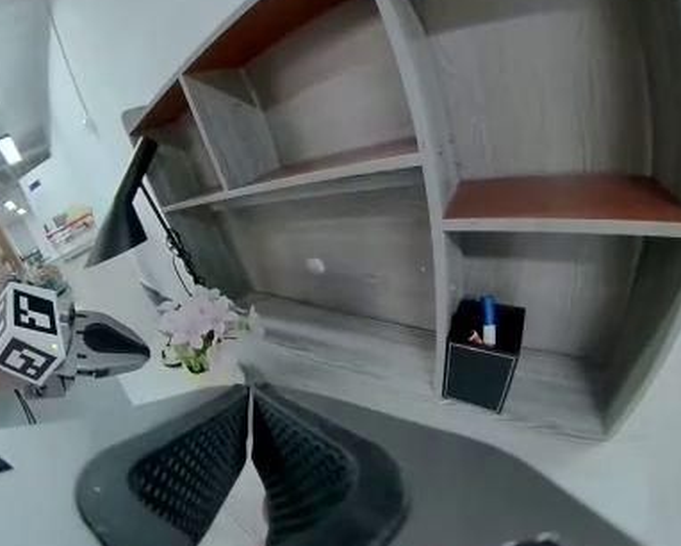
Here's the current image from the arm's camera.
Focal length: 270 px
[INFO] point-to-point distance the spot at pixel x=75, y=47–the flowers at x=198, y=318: 62.1 inches
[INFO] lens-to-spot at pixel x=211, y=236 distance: 26.4 inches
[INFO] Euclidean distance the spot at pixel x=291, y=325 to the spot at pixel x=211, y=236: 13.0 inches
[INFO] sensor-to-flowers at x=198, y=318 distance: 15.6 inches
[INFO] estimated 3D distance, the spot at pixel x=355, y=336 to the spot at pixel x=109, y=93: 51.5 inches
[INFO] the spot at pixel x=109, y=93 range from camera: 27.9 inches
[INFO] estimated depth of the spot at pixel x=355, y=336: 21.9 inches
